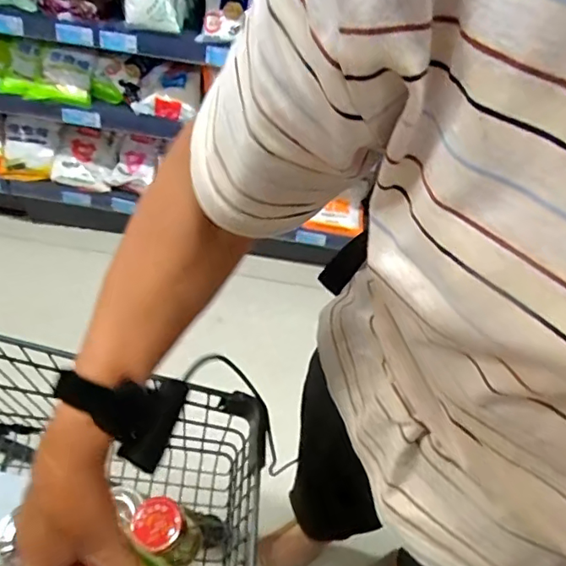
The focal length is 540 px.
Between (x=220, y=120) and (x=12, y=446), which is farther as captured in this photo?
(x=12, y=446)

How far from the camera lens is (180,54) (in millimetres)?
1160

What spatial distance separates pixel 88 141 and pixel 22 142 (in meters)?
0.174

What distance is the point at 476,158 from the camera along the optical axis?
7.42 inches

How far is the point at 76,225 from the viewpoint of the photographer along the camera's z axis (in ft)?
5.063

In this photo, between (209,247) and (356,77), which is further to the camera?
(209,247)

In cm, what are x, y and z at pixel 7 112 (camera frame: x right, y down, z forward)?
(-71.9, -44.3, 136.6)

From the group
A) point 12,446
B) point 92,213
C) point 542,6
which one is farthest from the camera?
point 92,213

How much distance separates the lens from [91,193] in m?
1.495

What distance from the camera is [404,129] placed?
0.675 feet

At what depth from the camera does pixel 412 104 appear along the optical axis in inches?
7.67

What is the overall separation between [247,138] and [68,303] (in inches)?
63.00

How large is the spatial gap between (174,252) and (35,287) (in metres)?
1.486

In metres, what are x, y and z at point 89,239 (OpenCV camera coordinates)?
(-0.575, -0.129, 1.566)

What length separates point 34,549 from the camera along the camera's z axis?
14.11 inches

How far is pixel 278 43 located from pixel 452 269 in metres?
0.116

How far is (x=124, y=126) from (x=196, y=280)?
45.05 inches

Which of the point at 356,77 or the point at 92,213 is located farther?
the point at 92,213

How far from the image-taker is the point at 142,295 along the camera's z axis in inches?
13.89

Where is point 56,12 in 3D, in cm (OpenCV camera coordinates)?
(-49.4, -58.9, 114.4)

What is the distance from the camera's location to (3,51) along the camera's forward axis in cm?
126.8

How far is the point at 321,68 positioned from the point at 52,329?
1737 mm

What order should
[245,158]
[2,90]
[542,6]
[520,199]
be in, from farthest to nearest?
[2,90], [245,158], [520,199], [542,6]
